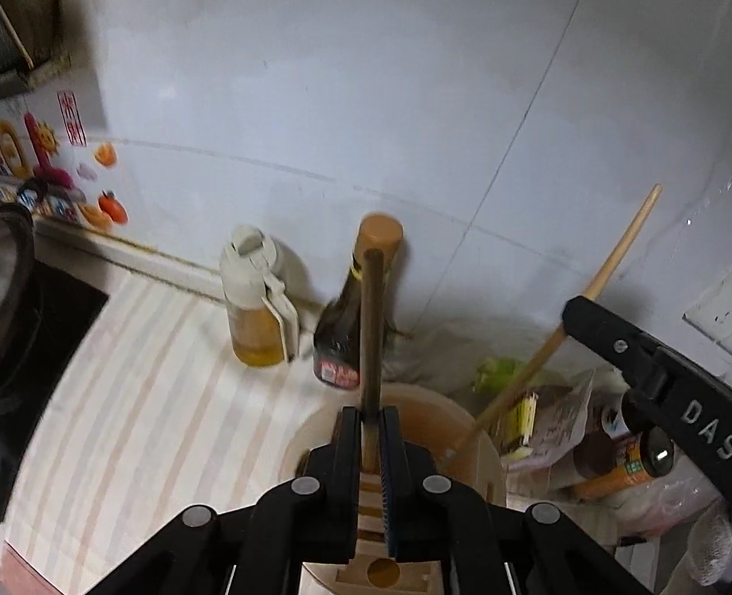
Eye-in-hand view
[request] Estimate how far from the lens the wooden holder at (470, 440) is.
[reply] Roughly 20.8 centimeters
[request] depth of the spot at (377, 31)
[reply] Roughly 18.1 centimeters
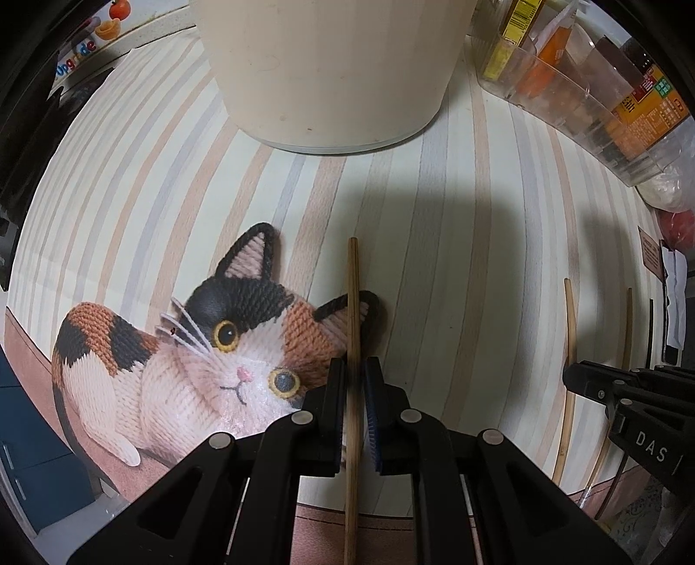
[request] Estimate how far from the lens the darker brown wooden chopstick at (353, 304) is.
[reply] Roughly 13.3 centimeters
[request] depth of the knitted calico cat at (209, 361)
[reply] Roughly 12.7 centimeters
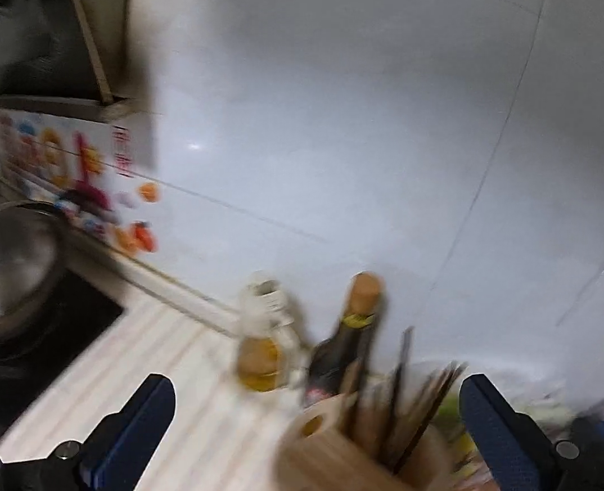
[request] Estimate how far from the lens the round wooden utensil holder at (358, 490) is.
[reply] Roughly 20.7 centimeters
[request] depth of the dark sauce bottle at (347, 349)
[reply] Roughly 37.8 centimeters
